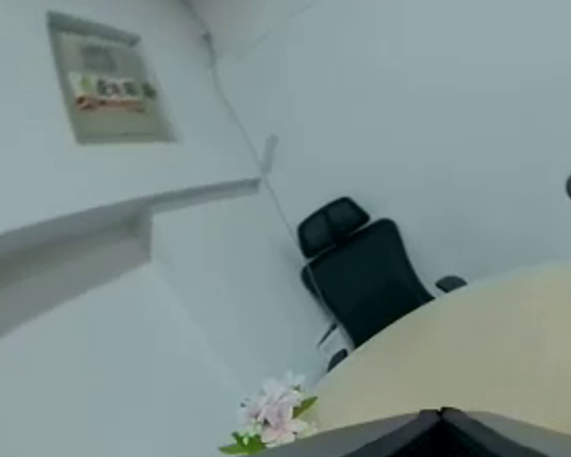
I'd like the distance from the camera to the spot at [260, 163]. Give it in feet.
5.4 feet

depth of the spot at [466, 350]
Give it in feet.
1.7 feet

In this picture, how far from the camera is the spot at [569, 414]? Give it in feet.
0.8 feet

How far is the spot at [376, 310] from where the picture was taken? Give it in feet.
4.6 feet

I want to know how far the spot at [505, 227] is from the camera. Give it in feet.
3.7 feet

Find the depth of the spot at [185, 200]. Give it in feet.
4.1 feet

